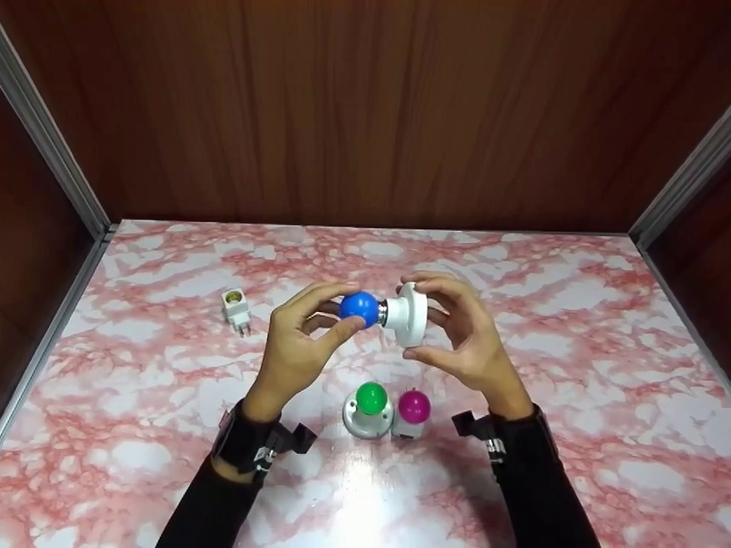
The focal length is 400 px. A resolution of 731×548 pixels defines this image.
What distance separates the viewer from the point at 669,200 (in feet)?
2.865

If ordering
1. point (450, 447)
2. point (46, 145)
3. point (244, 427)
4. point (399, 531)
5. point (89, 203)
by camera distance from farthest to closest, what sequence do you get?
point (89, 203) > point (46, 145) > point (450, 447) > point (399, 531) > point (244, 427)

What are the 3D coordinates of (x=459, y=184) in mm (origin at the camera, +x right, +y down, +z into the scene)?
(187, -180, 834)

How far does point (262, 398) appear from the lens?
1.315 feet

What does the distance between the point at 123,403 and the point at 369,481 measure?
1.270 ft

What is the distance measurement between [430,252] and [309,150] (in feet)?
1.045

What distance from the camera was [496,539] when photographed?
0.527 metres

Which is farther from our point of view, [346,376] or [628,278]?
[628,278]

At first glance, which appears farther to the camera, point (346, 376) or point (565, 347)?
point (565, 347)

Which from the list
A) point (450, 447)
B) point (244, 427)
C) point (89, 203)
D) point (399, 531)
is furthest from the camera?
point (89, 203)

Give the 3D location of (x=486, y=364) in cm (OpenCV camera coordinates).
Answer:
(12.6, 9.5, 43.6)

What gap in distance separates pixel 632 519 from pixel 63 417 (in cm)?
80.9

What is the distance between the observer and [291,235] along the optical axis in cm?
84.5

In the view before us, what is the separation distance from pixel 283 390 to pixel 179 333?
35.8 cm

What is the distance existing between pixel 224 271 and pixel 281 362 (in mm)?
428

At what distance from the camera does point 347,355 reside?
0.672 metres

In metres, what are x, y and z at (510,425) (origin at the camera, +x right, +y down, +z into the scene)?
(0.156, 0.164, 0.454)

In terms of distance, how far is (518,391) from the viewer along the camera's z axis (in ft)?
1.485

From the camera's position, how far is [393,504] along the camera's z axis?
536mm

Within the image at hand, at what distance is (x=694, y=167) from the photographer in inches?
32.21

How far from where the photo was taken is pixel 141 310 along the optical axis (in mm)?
692

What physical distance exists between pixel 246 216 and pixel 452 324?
1.798ft

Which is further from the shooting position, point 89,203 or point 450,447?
point 89,203
